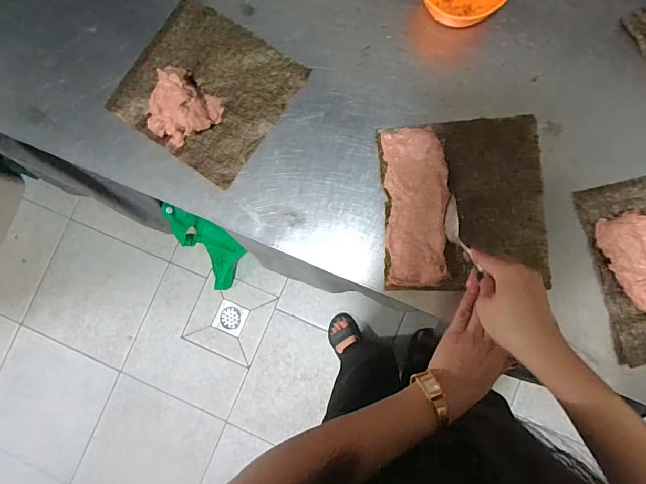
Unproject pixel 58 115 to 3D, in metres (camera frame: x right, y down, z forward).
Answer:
(-0.342, -0.164, 0.505)

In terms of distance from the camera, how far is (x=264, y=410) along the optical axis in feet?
4.126

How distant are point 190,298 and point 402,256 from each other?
102.8 centimetres

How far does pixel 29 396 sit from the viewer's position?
4.390ft

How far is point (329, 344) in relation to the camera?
4.150ft

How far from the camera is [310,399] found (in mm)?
1250

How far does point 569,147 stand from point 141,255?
1247mm

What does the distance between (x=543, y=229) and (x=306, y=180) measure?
28.0 cm

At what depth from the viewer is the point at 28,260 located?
4.367 feet

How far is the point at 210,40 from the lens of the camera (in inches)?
19.77

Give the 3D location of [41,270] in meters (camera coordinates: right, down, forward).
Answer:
(-0.967, 0.098, 1.341)

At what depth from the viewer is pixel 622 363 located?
0.432 meters

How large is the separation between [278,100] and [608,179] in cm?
40.4

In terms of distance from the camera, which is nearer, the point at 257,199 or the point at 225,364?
the point at 257,199

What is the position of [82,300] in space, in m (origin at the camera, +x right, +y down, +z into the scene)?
(-0.822, 0.200, 1.335)

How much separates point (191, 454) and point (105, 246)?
0.745 metres

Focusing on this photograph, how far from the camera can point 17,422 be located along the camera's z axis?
1.338 meters

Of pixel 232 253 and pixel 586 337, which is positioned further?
pixel 232 253

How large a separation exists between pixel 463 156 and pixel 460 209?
0.063 metres

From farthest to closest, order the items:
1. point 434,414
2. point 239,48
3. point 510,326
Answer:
point 239,48
point 434,414
point 510,326

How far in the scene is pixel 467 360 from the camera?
417mm

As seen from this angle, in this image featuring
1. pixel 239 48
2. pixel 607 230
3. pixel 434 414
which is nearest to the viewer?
pixel 434 414
